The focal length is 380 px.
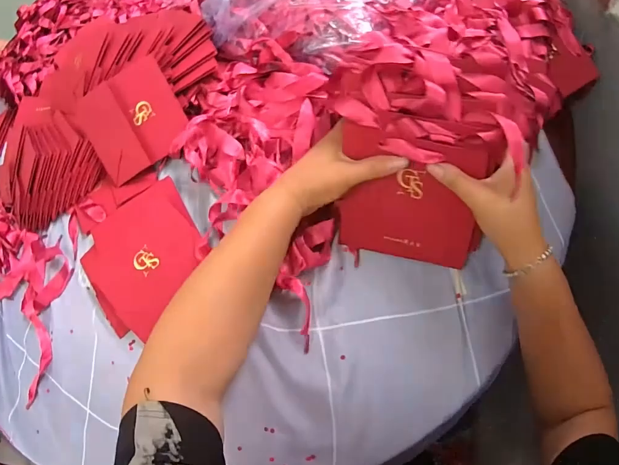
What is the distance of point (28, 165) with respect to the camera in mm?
459

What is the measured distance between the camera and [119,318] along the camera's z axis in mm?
417

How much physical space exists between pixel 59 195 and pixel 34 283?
0.140m

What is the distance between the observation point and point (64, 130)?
1.592ft

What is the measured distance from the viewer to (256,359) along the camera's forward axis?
15.17 inches

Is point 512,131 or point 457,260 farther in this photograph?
point 457,260

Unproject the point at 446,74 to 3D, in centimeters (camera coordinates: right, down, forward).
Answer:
(12.0, -13.6, 28.9)

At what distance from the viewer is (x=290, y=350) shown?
38.4 centimetres

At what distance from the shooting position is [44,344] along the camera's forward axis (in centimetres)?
41.8

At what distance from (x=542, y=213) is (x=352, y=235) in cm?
24.2

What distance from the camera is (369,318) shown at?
0.386 m

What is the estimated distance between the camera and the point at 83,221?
1.570 feet

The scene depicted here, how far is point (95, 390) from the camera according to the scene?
0.387 m

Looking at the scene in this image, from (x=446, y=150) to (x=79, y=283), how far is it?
0.481 metres

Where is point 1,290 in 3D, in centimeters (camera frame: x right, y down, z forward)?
(-49.8, 9.8, 45.3)

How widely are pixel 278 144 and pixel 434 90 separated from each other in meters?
0.223

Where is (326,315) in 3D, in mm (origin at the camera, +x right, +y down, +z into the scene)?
(18, 88, 390)

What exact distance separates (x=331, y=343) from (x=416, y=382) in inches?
3.87

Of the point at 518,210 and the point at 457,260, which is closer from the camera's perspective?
the point at 518,210

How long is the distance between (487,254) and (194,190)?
0.371 meters
